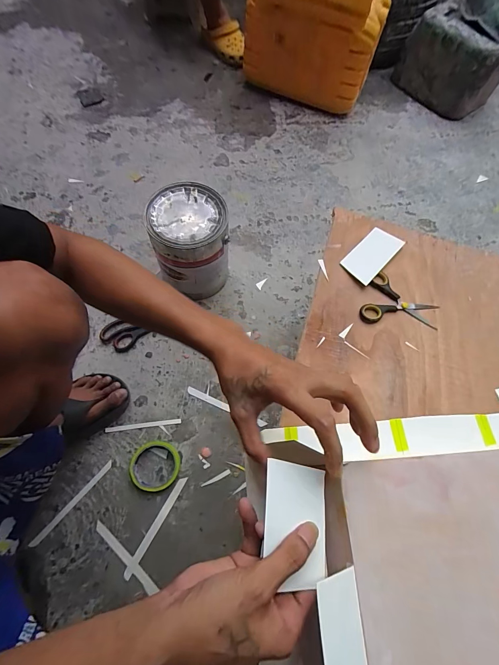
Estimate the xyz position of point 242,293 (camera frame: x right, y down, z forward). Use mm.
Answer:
(-17, -99, 783)

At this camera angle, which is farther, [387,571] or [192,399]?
[192,399]

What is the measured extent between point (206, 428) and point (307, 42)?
3.832 ft

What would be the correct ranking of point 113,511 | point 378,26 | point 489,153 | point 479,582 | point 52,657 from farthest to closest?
point 489,153 > point 378,26 > point 113,511 > point 479,582 > point 52,657

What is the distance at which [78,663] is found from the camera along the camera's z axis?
218 millimetres

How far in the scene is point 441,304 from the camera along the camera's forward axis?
521mm

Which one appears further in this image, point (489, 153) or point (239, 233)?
point (489, 153)

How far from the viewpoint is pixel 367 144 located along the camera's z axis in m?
1.022

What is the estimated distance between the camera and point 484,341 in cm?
50.8

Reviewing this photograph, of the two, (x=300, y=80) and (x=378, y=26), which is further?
(x=300, y=80)

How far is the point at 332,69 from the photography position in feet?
3.299

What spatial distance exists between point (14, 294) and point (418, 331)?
0.525 m

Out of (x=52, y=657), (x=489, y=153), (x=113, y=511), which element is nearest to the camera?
(x=52, y=657)

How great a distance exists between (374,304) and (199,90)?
1086 mm

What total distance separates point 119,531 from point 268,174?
971 millimetres

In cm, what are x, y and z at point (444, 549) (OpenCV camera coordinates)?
(16.6, 18.5, 26.4)

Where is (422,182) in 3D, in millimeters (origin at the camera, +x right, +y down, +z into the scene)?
(542, -470, 975)

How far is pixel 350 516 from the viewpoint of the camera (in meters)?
0.271

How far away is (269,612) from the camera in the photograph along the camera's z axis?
0.224 m

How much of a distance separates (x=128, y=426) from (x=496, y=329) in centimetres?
70.1

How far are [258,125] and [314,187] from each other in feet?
1.047

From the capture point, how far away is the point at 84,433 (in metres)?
0.624

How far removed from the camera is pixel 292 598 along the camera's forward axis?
9.55 inches
